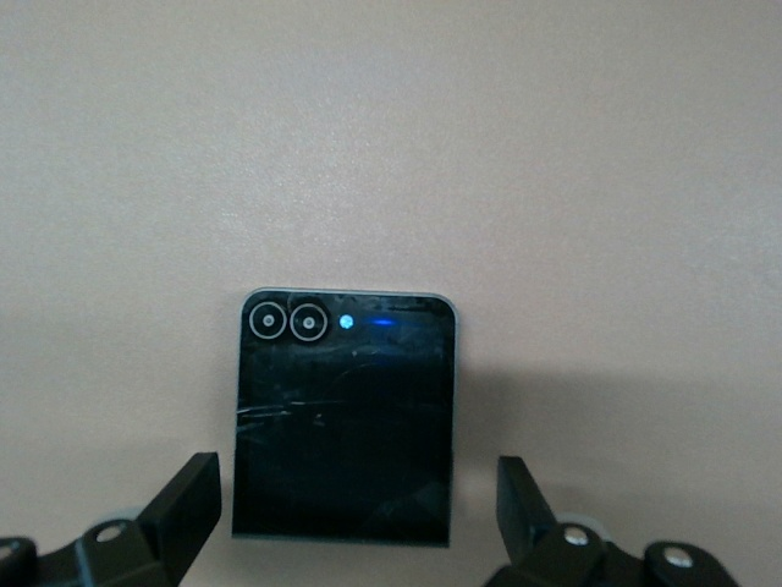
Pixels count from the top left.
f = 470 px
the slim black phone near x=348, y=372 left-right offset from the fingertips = Left 0.4 cm
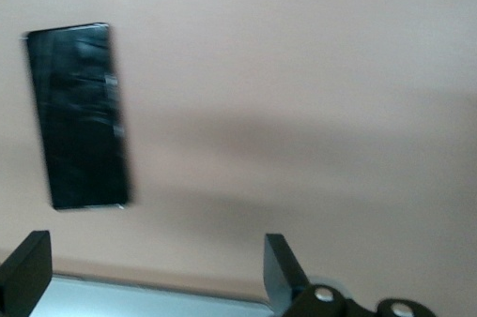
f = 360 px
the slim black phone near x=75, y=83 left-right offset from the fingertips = Left 8.0 cm
